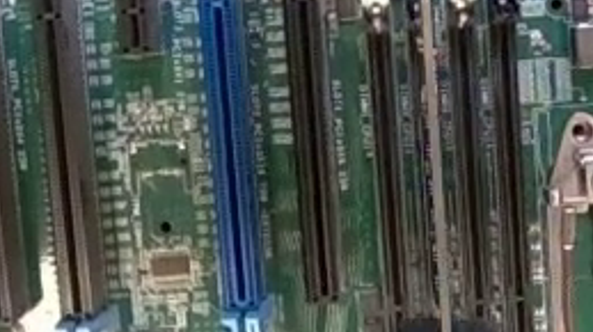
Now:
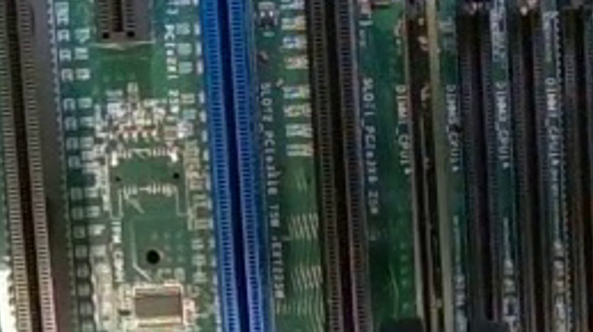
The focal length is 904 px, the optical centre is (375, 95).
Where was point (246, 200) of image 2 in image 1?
[240, 179]
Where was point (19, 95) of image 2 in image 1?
[56, 97]
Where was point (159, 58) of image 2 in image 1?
[168, 66]
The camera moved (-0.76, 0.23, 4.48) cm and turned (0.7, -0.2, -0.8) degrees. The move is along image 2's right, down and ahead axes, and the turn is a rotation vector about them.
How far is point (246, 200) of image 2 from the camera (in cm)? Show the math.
In image 1: (240, 179)
Lens distortion: small
Without the rotation = (240, 179) rotated by (-0.7, 0.2, 0.8) degrees = (242, 188)
Shift in y = 188 - 200 = -12 px
Pixels from centre = 188 - 95 = 93 px
Depth = (focal length × move down - pixels from centre × move ahead) / shift = (904 × 0.23 - 93 × 4.48) / (-12) = (207.92 - 416.64) / (-12) = -208.72 / (-12) = 17.4 cm
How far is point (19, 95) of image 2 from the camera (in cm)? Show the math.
In image 1: (56, 97)
Lens distortion: small
Without the rotation = (56, 97) rotated by (-0.7, 0.2, 0.8) degrees = (59, 104)
Shift in x = 59 - 19 = 40 px
Pixels from centre = 59 - 375 = -316 px
Depth = (focal length × move right - pixels from centre × move ahead) / shift = (904 × (-0.76) - (-316) × 4.48) / 40 = (-687.04 - (-1415.68)) / 40 = 728.64 / 40 = 18.2 cm
